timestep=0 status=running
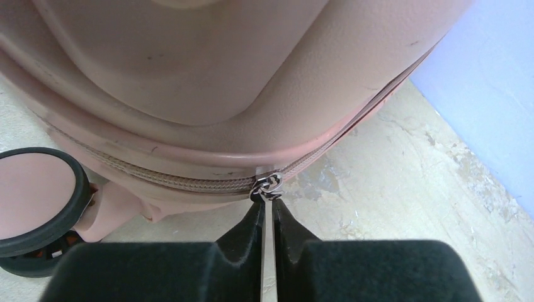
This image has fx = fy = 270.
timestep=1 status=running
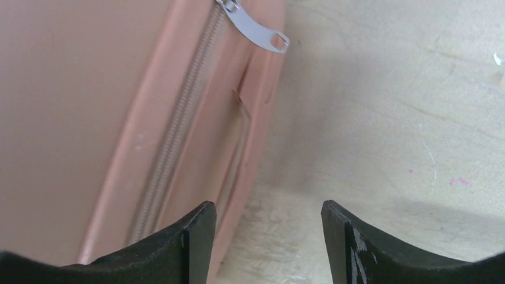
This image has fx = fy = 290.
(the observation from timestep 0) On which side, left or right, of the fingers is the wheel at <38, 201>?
left
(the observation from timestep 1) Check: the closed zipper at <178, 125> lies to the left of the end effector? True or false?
true
